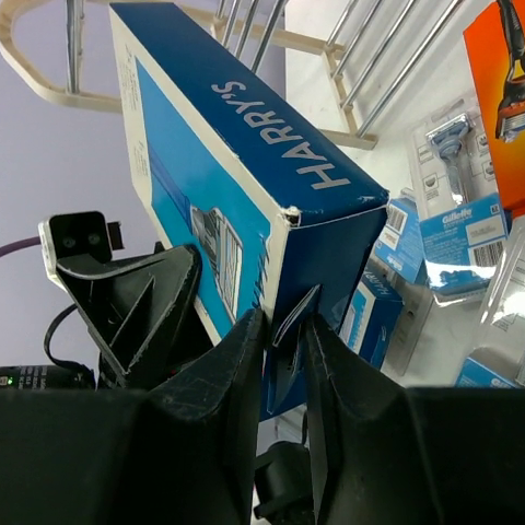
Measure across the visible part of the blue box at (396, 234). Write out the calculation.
Actual span ≈ 8.7 cm
Opposite edges: (392, 199), (401, 276)
Apparent span = √((401 - 392)² + (276 - 199)²) = 78 px
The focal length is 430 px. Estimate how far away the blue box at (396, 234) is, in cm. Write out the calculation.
Depth = focal length · actual span / apparent span = 430 · 8.7 / 78 = 48.0 cm
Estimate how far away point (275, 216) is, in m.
0.114
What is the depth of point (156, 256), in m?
0.216
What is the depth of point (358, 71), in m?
0.588
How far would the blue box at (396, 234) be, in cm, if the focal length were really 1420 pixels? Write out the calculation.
Depth = focal length · actual span / apparent span = 1420 · 8.7 / 78 = 158.4 cm
